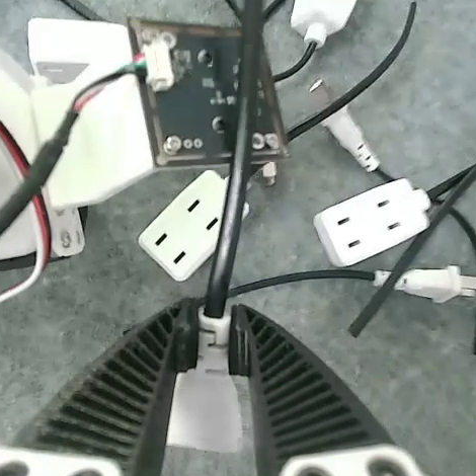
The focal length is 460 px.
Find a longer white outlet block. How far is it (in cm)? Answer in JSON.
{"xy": [375, 224], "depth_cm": 22.0}
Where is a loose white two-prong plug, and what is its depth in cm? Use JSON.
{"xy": [429, 283], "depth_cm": 22.3}
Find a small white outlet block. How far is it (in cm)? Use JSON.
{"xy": [191, 226], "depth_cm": 21.1}
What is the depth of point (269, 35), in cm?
24.9
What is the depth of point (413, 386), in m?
0.23
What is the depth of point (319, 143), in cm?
24.4
